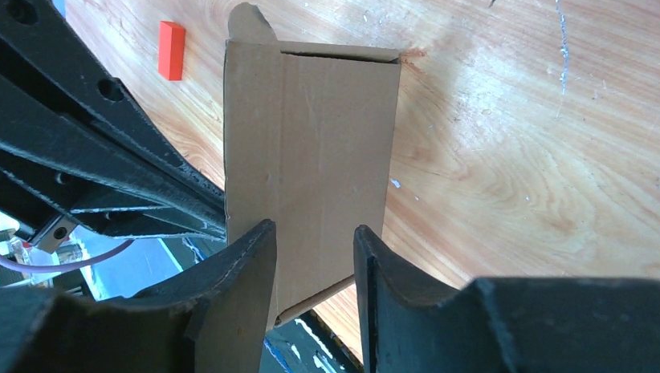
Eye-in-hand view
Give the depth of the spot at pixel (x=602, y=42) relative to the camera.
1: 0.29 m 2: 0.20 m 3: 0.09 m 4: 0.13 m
4
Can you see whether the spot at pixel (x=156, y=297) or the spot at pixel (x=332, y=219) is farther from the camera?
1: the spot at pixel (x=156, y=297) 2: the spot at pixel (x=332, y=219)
2
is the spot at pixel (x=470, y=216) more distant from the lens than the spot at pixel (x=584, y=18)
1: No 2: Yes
2
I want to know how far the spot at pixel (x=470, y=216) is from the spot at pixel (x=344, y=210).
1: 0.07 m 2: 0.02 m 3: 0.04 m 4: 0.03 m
1
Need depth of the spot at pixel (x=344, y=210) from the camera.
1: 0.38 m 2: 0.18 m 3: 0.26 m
2
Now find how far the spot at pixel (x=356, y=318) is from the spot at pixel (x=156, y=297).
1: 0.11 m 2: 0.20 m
2
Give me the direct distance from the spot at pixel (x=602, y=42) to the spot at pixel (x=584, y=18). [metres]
0.01 m.
